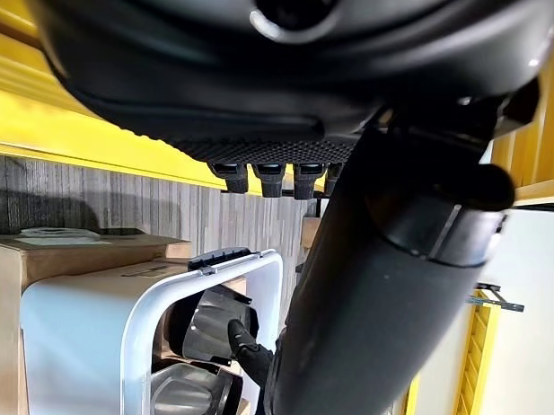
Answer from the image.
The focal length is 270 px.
What is the distance between the spot at pixel (71, 260) and the spot at pixel (218, 218), measured point to point (metres)? No need to be exact.
Answer: Approx. 0.67 metres.
Camera-to-spot at pixel (62, 198) range (metres)? No need to be exact.
Answer: Approx. 0.67 metres.
Please compute the straight-line distance between the spot at pixel (400, 251) and the spot at pixel (144, 123). (Unit: metres) No need to be exact.
Answer: Approx. 0.07 metres.
So how far away from us is the spot at pixel (71, 260) in this picture (metres)? No need to be exact.
Answer: Approx. 0.52 metres.
